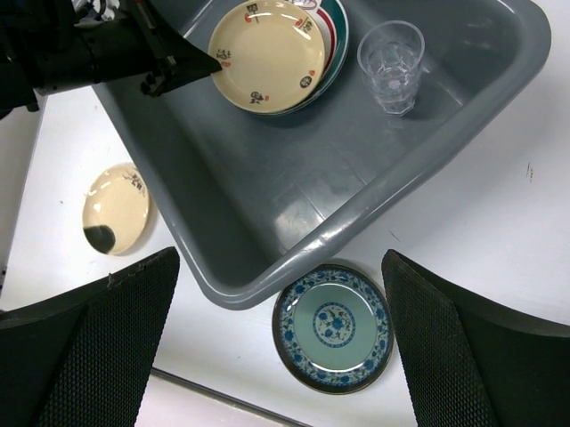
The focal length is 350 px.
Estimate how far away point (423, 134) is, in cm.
42.1
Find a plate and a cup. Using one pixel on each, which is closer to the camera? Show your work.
Plate: pixel (265, 44), depth ≈ 47.7 cm
Cup: pixel (390, 51), depth ≈ 36.7 cm
Compare the depths: 36.7 < 47.7
Closer: cup
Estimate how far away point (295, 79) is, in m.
0.463
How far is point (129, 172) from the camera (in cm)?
59.2
